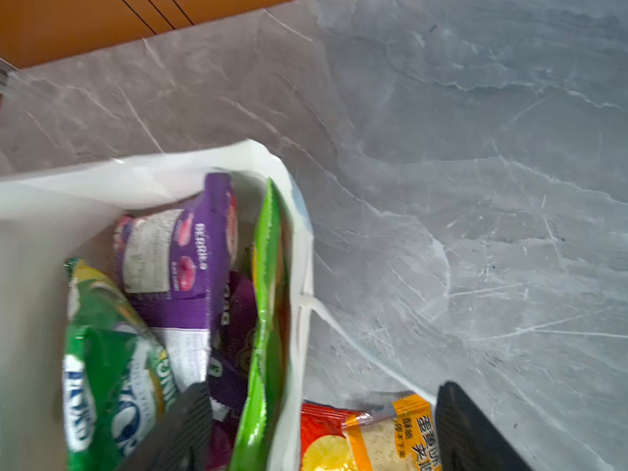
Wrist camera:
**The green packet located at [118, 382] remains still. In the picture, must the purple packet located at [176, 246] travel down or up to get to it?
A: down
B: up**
A

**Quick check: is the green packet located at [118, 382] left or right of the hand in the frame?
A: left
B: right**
A

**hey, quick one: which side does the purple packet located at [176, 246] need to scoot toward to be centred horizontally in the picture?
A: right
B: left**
A

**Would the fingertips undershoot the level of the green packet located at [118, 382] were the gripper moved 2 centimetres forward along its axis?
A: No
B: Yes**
B

